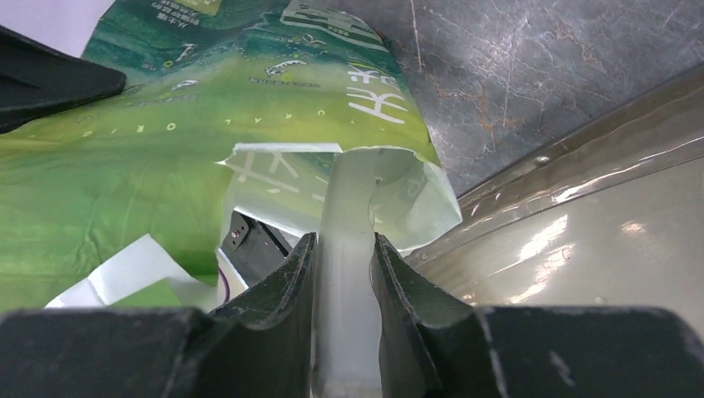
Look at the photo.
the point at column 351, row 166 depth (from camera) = 17 cm
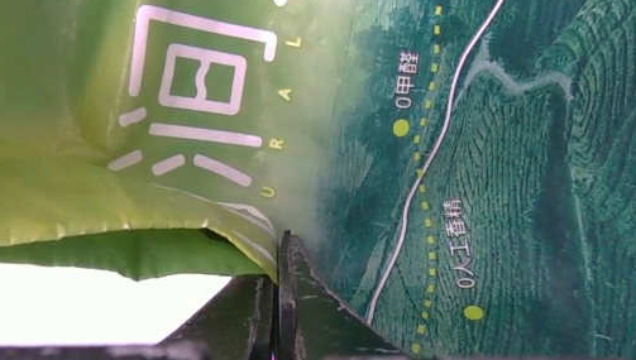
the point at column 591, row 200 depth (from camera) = 16 cm
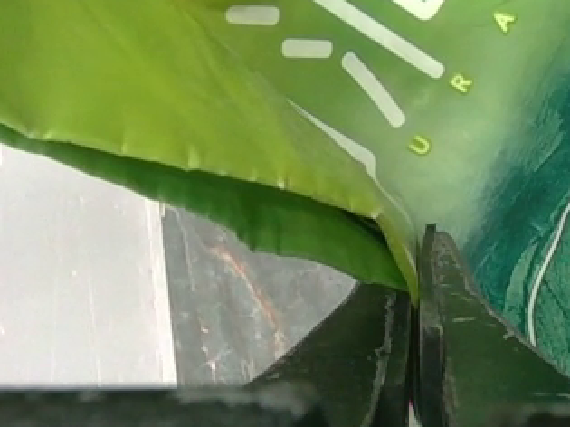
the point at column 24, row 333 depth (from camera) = 55 cm
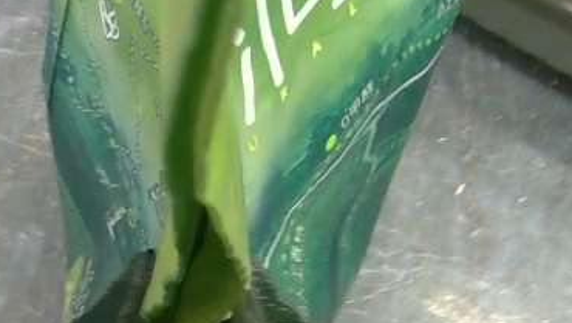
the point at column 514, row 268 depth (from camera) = 30 cm
